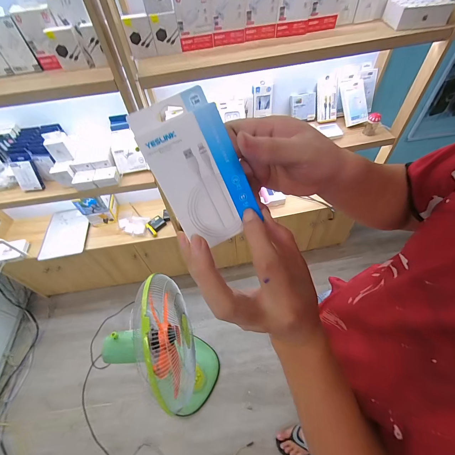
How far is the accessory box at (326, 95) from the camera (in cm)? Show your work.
Opposite edges: (327, 75), (326, 122)
True size ≈ 21.0 cm
Size in the image = √((327 - 326)² + (122 - 75)²) = 47 px
Focal length ≈ 240 px
Distance from the camera = focal length · true size / size in the image = 240 · 21.0 / 47 = 107.2 cm
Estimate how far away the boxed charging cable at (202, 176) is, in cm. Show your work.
Opposite edges: (166, 98), (228, 239)
True size ≈ 13.5 cm
Size in the image = √((228 - 166)² + (239 - 98)²) = 154 px
Distance from the camera = focal length · true size / size in the image = 240 · 13.5 / 154 = 21.0 cm
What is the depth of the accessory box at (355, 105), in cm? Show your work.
Opposite edges: (350, 80), (357, 125)
True size ≈ 20.0 cm
Size in the image = √((357 - 350)² + (125 - 80)²) = 46 px
Distance from the camera = focal length · true size / size in the image = 240 · 20.0 / 46 = 104.3 cm
